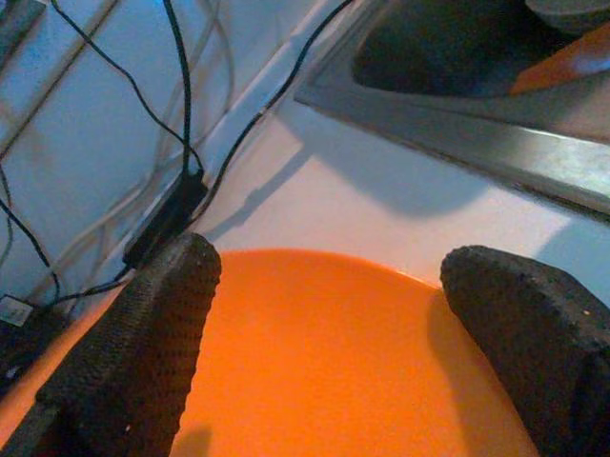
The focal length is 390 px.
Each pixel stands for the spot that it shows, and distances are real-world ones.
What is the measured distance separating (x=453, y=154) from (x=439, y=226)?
37mm

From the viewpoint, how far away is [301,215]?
0.26 metres

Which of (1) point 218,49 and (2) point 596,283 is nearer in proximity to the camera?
(2) point 596,283

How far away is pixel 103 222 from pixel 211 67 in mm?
239

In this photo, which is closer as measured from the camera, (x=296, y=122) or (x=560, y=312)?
(x=560, y=312)

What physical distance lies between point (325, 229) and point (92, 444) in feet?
0.57

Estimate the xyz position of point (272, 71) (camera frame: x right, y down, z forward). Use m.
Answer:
(-0.044, -0.197, 0.473)

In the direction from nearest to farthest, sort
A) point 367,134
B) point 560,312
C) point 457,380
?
point 560,312 < point 457,380 < point 367,134

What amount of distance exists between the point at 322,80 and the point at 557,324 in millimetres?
372

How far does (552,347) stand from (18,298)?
0.59 meters

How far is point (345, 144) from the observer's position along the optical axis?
0.879 ft

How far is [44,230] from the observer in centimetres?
48.3

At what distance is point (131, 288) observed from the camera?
75 mm

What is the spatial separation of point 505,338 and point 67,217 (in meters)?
0.53

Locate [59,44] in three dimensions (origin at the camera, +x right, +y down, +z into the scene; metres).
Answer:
(-0.257, -0.194, 0.395)

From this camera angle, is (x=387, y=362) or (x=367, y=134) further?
(x=367, y=134)

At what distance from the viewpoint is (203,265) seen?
0.308ft

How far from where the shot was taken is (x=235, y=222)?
34.3 centimetres

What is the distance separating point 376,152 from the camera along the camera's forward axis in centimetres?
22.8

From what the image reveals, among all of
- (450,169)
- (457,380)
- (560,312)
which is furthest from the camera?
(450,169)

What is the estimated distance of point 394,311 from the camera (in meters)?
0.11

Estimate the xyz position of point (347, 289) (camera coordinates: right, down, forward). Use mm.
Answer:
(13, 19, 122)

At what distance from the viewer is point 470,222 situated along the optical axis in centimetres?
14.6
